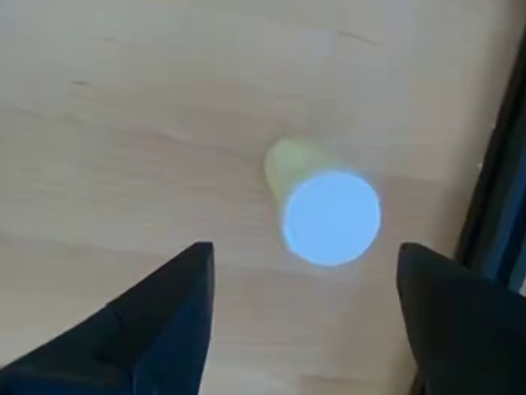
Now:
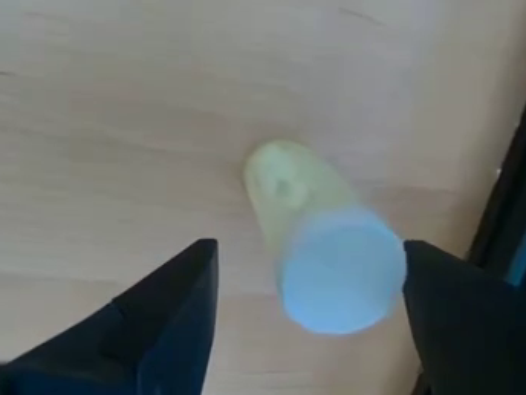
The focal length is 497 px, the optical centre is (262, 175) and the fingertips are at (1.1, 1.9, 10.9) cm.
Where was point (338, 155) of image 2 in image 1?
[343, 150]
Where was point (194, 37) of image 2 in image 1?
[226, 54]
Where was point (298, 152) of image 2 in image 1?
[307, 145]
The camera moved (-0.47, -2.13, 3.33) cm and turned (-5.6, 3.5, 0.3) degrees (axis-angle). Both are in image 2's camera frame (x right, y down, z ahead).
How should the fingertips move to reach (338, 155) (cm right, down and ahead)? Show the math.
Same point in image 1: (343, 150)
Lens distortion: small
Corrected for the turn = (343, 150) rotated by (5.6, -3.5, -0.3) degrees = (312, 101)
Shift in y = 101 − 155 = -54 px
Pixels from centre = 101 − 175 = -74 px
Depth = (focal length × move down − pixels from centre × move ahead) ÷ shift = (497 × (-2.13) − (-74) × 3.33) ÷ (-54) = (-1058.61 − (-246.42)) ÷ (-54) = -812.19 ÷ (-54) = 15.0 cm
Right of the camera = (x − centre x) × depth ÷ focal length = (338 − 262) × 15.0 ÷ 497 = 2.3 cm
Down from the camera = (y − centre y) × depth ÷ focal length = (155 − 175) × 15.0 ÷ 497 = -0.6 cm
From the fingertips = (right, down, depth) − fingertips = (2.3, -0.6, 15.0) − (1.1, 1.9, 10.9) = (1.2, -2.5, 4.1) cm
Would closing now pinch that exact spot? no
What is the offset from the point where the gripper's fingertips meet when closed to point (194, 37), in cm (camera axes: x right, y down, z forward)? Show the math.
Same point in image 1: (226, 54)
Lens distortion: small
Corrected for the turn = (226, 54) rotated by (5.6, -3.5, -0.3) degrees = (193, 0)
Shift in y = 0 − 37 = -37 px
Pixels from centre = 0 − 175 = -175 px
Depth = (focal length × move down − pixels from centre × move ahead) ÷ shift = (497 × (-2.13) − (-175) × 3.33) ÷ (-37) = (-1058.61 − (-582.75)) ÷ (-37) = -475.86 ÷ (-37) = 12.9 cm
Right of the camera = (x − centre x) × depth ÷ focal length = (194 − 262) × 12.9 ÷ 497 = -1.8 cm
Down from the camera = (y − centre y) × depth ÷ focal length = (37 − 175) × 12.9 ÷ 497 = -3.6 cm
From the fingertips = (right, down, depth) − fingertips = (-1.8, -3.6, 12.9) − (1.1, 1.9, 10.9) = (-2.9, -5.5, 2.0) cm
Would closing now pinch that exact spot? no
